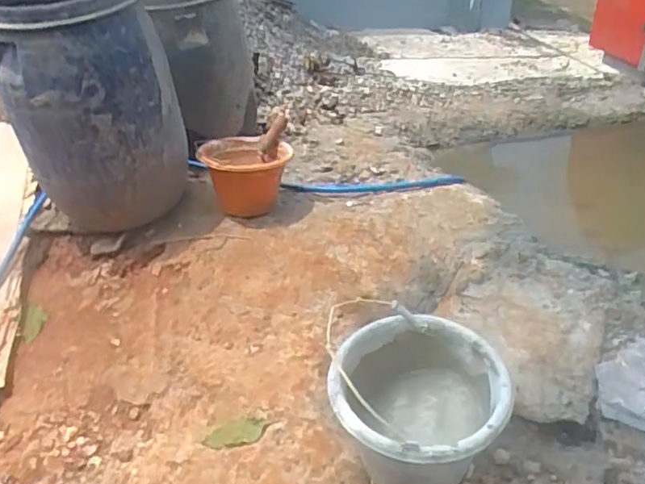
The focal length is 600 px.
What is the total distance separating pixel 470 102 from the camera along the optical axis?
2.339m

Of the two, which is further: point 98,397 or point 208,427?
point 98,397

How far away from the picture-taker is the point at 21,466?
1213 millimetres

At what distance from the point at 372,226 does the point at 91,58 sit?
2.511ft

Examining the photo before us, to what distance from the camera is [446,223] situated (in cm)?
150.3

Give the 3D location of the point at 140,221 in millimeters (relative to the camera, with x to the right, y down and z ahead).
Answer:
(-495, -61, 1675)

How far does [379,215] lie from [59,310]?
0.807 metres

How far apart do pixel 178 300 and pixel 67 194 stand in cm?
39.9

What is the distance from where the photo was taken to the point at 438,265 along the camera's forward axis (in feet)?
4.543

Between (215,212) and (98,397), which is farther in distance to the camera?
(215,212)

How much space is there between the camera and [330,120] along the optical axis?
207.9 centimetres

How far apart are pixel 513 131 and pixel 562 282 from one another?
1187 millimetres

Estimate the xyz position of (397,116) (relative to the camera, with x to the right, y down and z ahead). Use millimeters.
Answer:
(281, -468, 2164)

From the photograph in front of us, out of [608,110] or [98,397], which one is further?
[608,110]

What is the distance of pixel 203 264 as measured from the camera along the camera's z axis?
4.797ft

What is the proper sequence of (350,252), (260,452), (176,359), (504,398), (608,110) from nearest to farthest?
(504,398), (260,452), (176,359), (350,252), (608,110)

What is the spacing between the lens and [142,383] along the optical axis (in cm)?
127.8

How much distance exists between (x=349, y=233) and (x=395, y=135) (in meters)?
0.709

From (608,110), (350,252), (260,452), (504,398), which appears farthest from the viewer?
(608,110)

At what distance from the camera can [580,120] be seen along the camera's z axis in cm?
239.9

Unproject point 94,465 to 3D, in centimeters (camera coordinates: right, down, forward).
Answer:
(-40.9, 40.0, 114.8)

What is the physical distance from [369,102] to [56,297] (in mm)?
1260

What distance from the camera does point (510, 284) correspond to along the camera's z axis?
1.321 meters
